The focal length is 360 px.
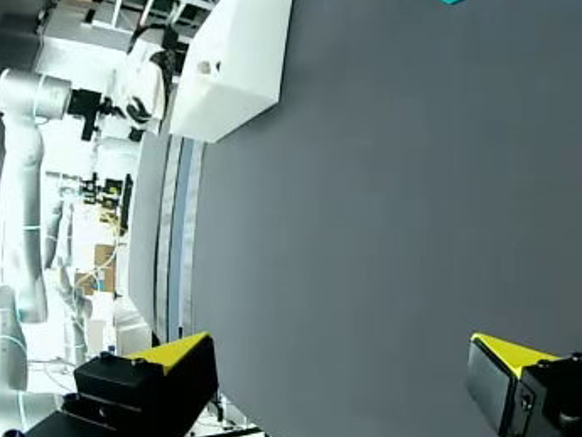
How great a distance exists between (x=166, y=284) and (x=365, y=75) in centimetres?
121.1

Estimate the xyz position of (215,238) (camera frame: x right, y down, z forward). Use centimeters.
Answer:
(-20.2, 5.3, 92.4)

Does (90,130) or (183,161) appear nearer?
(90,130)

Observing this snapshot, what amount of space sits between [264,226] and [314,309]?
8.82 inches

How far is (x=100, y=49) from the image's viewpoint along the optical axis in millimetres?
4129

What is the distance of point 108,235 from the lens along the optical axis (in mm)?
4169

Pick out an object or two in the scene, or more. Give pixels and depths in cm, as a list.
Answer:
- white shoebox (242, 58): 65.5 cm

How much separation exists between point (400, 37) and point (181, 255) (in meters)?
1.042

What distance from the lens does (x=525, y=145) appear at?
28.0cm

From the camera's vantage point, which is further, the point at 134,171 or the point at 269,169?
the point at 134,171

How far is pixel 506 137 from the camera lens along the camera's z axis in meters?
0.298

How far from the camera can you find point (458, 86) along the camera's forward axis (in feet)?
1.154

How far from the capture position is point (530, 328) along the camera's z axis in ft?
0.847

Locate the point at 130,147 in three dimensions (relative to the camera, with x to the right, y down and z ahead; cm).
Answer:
(-190.0, -80.5, 380.3)

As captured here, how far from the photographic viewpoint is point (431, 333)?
35.4 cm

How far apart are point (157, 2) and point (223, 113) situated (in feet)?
14.860

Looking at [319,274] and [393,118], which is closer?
[393,118]

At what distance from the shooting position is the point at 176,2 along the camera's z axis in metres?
3.967
